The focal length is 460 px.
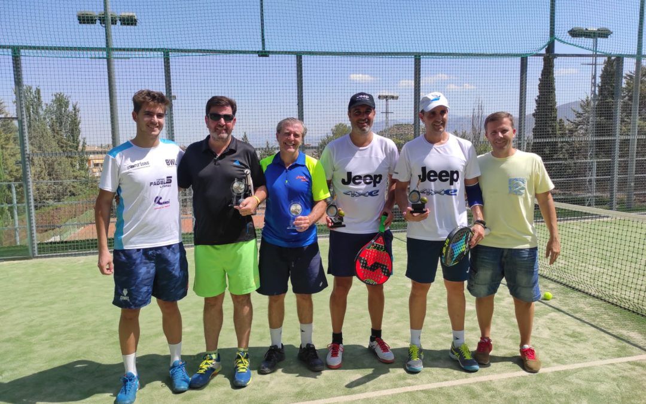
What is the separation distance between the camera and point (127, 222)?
10.9 ft

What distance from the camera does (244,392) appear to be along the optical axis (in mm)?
3441

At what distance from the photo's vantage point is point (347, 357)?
4012mm

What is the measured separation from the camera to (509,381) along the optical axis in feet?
11.5

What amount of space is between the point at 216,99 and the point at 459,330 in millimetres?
2659

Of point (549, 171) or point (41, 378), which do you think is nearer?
point (41, 378)

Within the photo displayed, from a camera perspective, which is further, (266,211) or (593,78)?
(593,78)

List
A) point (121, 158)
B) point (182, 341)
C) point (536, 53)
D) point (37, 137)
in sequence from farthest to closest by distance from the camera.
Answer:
point (536, 53) > point (37, 137) > point (182, 341) > point (121, 158)

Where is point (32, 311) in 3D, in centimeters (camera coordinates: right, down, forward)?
(-333, 126, 534)

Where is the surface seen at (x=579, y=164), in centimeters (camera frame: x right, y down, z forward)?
(581, -85, 1051)

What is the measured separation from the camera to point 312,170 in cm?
374

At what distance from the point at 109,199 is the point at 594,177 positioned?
10.6m

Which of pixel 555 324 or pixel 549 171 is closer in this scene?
pixel 555 324

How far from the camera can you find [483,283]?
149 inches

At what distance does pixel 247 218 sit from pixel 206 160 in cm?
54

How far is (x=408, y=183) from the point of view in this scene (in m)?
3.77

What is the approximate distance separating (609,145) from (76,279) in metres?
10.9

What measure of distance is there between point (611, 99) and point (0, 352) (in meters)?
11.8

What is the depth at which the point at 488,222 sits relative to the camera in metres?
3.74

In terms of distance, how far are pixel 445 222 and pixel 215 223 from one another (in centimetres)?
177

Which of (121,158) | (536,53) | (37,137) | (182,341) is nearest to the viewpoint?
(121,158)

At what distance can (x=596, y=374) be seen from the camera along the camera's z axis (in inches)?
141

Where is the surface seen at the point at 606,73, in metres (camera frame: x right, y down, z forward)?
(6.51, -2.95, 10.67)
